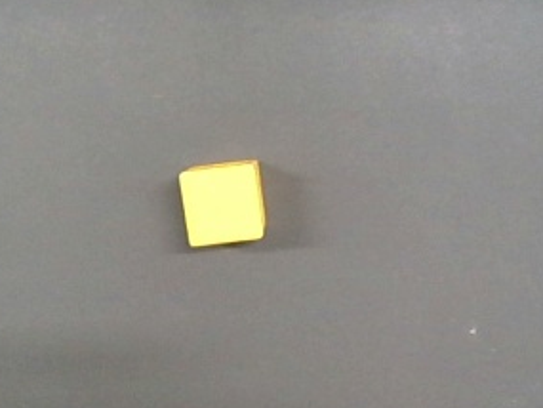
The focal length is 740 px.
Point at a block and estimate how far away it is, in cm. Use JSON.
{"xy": [223, 193], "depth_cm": 49.2}
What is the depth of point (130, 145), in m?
0.530
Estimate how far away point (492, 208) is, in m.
0.540
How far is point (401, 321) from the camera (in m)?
0.561
